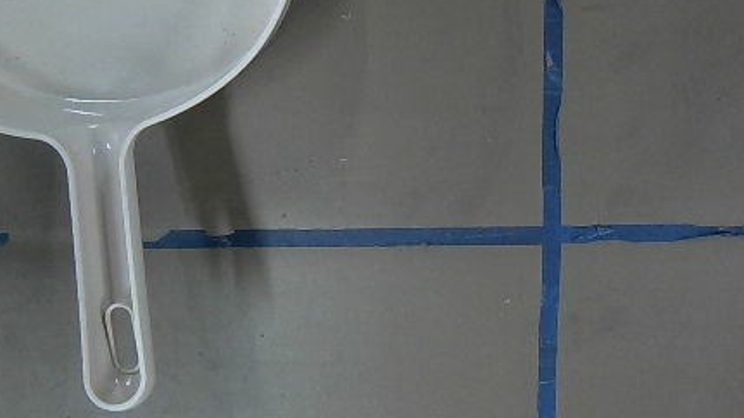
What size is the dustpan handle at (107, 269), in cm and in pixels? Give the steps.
True size ≈ 12.9 cm
Opposite edges: (94, 130), (121, 411)
Size in the image = √((121 − 94)² + (411 − 130)²) = 282 px
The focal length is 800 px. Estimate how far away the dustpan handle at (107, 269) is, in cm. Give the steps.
Distance from the camera = focal length × true size / size in the image = 800 × 12.9 / 282 = 36.6 cm
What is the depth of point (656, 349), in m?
0.451
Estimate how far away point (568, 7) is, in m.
0.419
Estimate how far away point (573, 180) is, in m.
0.435
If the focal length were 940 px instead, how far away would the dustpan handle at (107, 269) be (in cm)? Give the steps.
Distance from the camera = focal length × true size / size in the image = 940 × 12.9 / 282 = 43.0 cm
